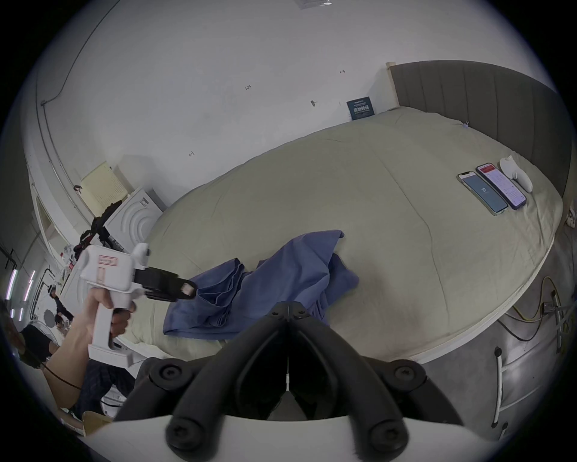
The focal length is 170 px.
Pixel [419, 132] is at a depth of 448mm.
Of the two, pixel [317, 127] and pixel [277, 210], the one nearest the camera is pixel [277, 210].
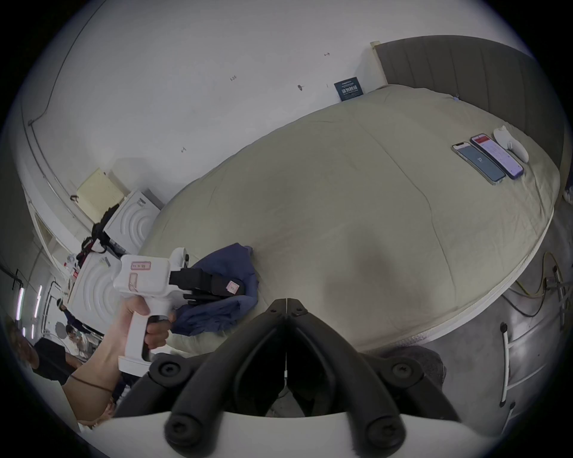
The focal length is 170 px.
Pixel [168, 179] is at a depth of 1277mm.
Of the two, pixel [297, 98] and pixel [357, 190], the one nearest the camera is pixel [357, 190].
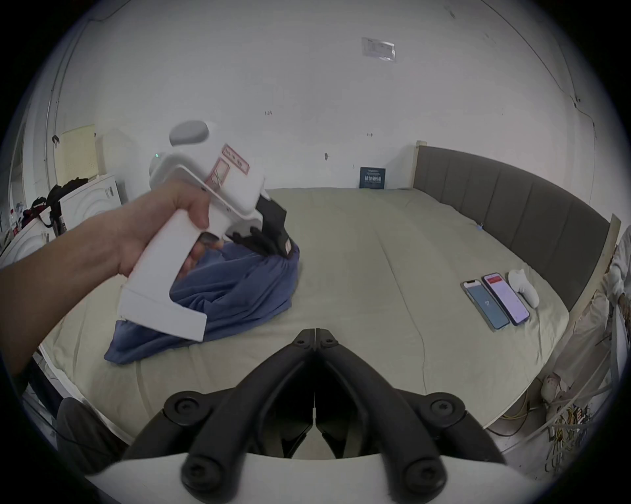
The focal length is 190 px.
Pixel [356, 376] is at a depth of 63mm.
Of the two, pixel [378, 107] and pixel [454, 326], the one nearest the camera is pixel [454, 326].
